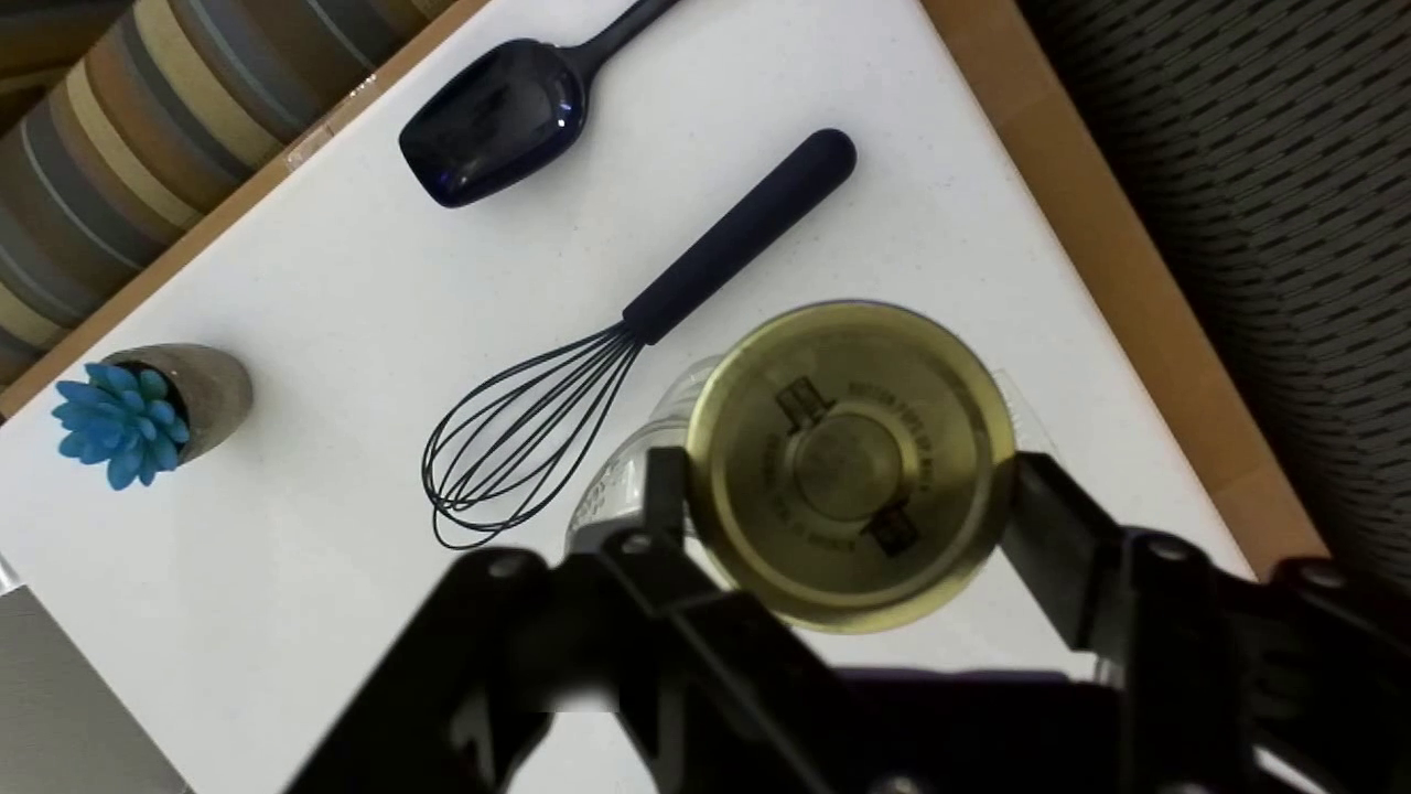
> To stretch a string straight from the camera to one object, which needs the longer string, the whisk at <516, 431> or the lid at <850, 437>?
The whisk
> In a mirror-image copy of this photo, is the lid at <850, 437> to the left or right of the whisk at <516, 431>?
Left
> Approaching the lid at <850, 437> to sweep it over to the whisk at <516, 431>: come at it from the left or right, in camera terms?
Right
> Subtracting the camera distance of the lid at <850, 437> from that of the whisk at <516, 431>, is the result positive or negative?
Positive
